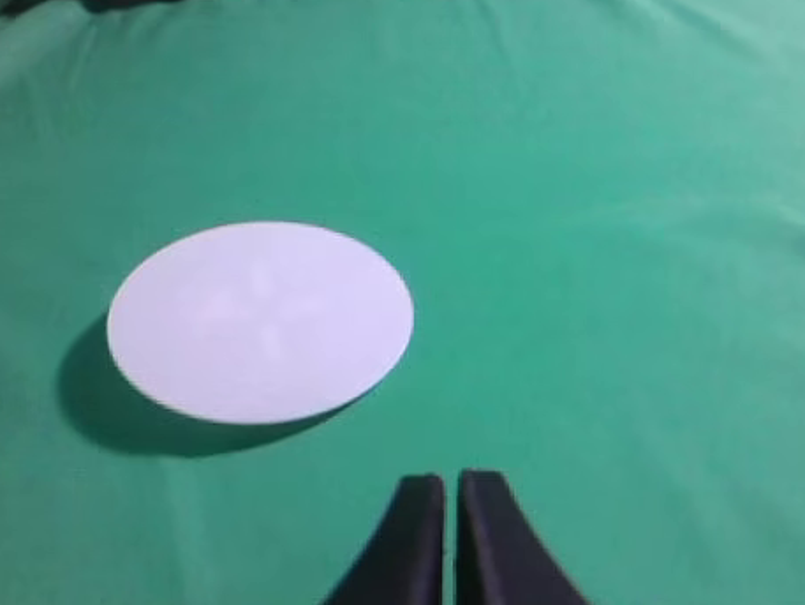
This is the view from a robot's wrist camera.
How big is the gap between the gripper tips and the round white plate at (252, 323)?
9.2 in in a straight line.
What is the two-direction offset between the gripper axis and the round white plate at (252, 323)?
You'd move 3.0 in to the left and 2.1 in down.
